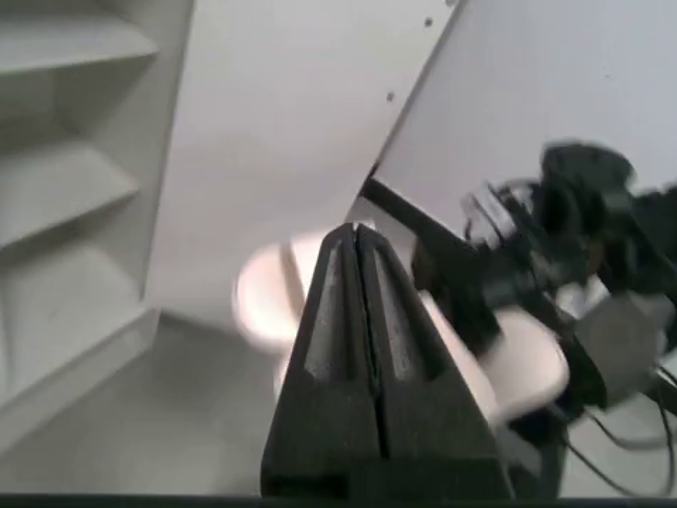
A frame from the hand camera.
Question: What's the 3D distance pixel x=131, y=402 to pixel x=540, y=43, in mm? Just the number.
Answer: 1138

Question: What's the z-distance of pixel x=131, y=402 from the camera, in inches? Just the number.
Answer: 26.2

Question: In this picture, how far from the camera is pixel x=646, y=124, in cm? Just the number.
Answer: 106.5

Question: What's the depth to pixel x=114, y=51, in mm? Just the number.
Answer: 353

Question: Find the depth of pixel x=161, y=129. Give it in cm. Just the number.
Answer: 42.5

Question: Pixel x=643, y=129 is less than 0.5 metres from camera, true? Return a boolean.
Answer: false

